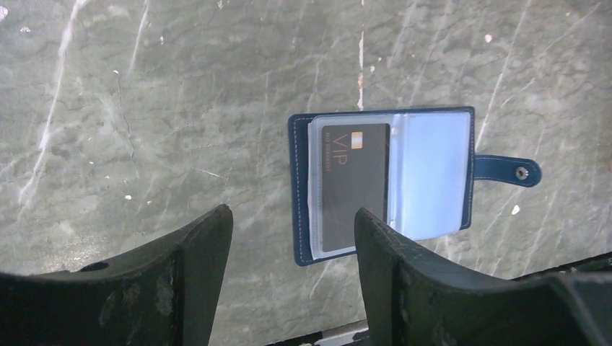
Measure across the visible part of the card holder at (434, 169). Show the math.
Physical size ≈ 18.1 cm
Edges: (292, 190), (540, 178)
Size in pixels = sqrt((540 - 292)^2 + (190 - 178)^2) = 248 px
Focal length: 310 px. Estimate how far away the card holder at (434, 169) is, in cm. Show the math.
Distance from the camera = focal length * physical size / size in pixels = 310 * 18.1 / 248 = 22.6 cm
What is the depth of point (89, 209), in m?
0.169
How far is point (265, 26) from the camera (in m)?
0.186
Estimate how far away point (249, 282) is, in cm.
21.0
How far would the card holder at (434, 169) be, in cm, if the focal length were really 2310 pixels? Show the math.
Distance from the camera = focal length * physical size / size in pixels = 2310 * 18.1 / 248 = 168.6 cm
